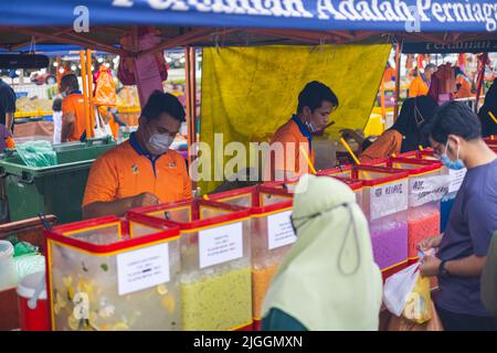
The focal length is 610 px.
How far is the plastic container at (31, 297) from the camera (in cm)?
224.4
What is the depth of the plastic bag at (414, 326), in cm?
267.0
